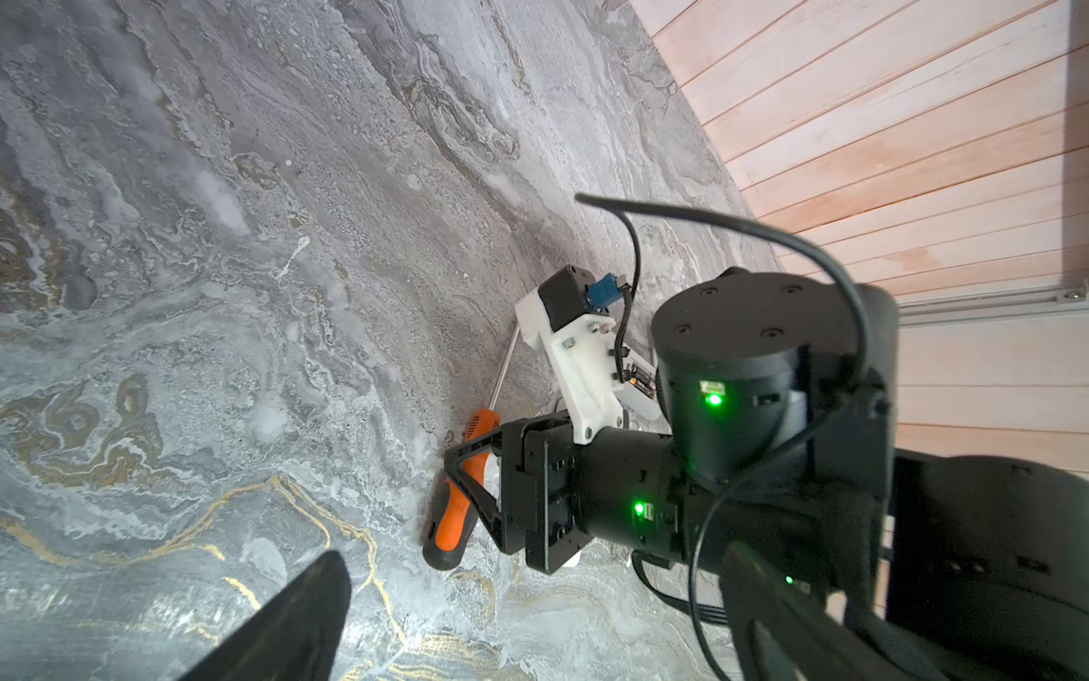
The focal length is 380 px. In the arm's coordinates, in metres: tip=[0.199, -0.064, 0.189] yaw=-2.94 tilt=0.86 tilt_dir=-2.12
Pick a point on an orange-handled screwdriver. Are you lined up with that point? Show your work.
Orange-handled screwdriver: at (451, 521)
Spot straight below the gripper: (344, 471)
Gap right in the picture ≈ 0.066 m
Gap up in the picture ≈ -0.037 m
Picture right, in the arm's axes = (cos(yaw), sin(yaw)) = (cos(-2.94), sin(-2.94)) = (-0.980, -0.200)
Picture up, in the arm's axes = (-sin(yaw), cos(yaw)) = (0.200, -0.980)
Move = gap right × picture right + gap up × picture up = 0.066 × (-0.980, -0.200) + (-0.037) × (0.200, -0.980) = (-0.072, 0.023) m
Goal = tip + move = (0.199, -0.064) + (-0.072, 0.023) = (0.127, -0.041) m
Distance to move = √((-0.072)² + 0.023²) = 0.076 m
Lined up (within 0.02 m)? 0.076 ≥ 0.02, so no
